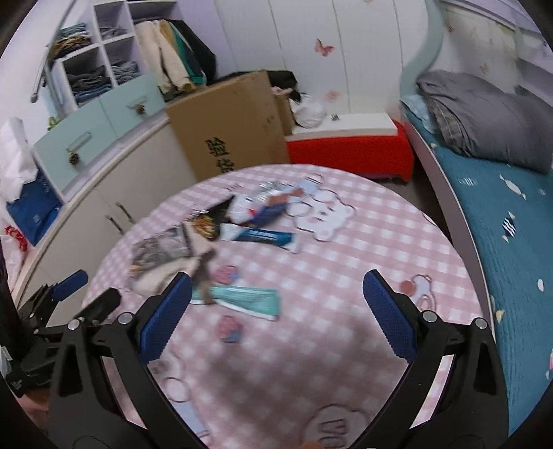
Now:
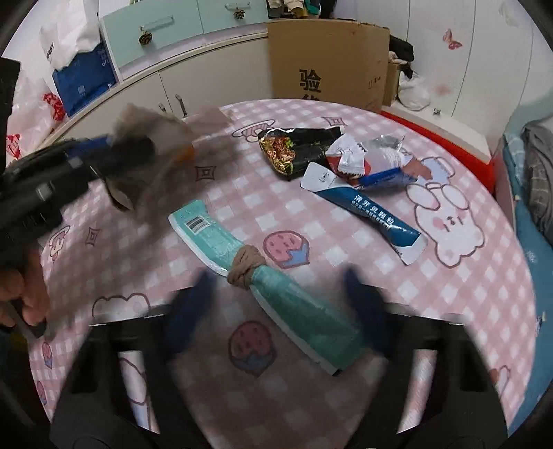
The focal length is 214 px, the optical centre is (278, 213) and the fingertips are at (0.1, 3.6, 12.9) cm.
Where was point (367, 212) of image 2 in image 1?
[260, 237]
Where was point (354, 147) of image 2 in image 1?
[244, 202]
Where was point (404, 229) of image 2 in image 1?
[280, 236]
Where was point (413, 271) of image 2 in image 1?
[300, 254]
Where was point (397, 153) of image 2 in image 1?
[269, 193]
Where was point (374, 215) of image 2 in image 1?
[264, 237]
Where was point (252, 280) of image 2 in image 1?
[214, 296]
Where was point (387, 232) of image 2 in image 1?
[276, 242]
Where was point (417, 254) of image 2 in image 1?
[297, 244]
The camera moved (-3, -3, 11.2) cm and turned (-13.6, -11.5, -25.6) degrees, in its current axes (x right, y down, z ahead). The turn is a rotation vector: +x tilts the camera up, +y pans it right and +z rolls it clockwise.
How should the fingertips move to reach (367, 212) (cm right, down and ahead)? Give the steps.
Match in image 1: (260, 237)
Lens distortion: too large to triangulate
Depth ~ 13.5 cm
Right of the camera ~ 6.0 cm
Down from the camera ~ -0.1 cm
From the fingertips = (right, down, depth) - fingertips = (6.0, -0.1, 13.5) - (0.1, 3.6, 12.9) = (5.9, -3.7, 0.6) cm
Is that point where the fingertips would close? no
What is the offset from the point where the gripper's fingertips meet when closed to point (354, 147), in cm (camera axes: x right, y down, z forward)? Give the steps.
Match in image 1: (244, 202)
Lens distortion: too large to triangulate
Depth ~ 16.9 cm
Right of the camera ~ 6.6 cm
Down from the camera ~ -5.6 cm
From the fingertips = (right, down, depth) - fingertips = (6.6, -5.6, 16.9) - (0.1, 3.6, 12.9) = (6.5, -9.2, 4.0) cm
Is that point where the fingertips would close? no
